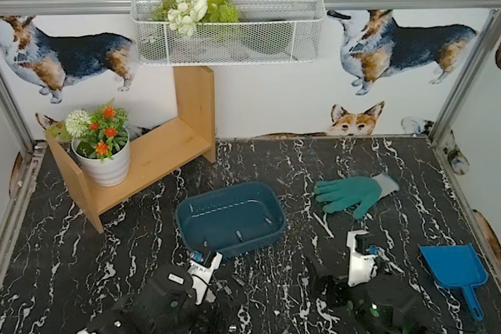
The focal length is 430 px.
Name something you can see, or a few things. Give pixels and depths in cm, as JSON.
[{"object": "green work glove", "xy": [363, 193], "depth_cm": 110.4}, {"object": "teal plastic storage box", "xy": [213, 223], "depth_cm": 107.6}, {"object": "white pot orange flowers", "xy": [100, 144], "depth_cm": 94.5}, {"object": "blue plastic dustpan", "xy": [459, 265], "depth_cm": 97.4}]
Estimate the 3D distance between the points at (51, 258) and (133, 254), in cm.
19.0
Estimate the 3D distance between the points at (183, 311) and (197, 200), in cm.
42.3
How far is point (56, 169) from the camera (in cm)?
103.7
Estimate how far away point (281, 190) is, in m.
1.132
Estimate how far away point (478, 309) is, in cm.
89.7
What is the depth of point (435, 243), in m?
1.024
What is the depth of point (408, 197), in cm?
111.6
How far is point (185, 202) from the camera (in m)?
1.024
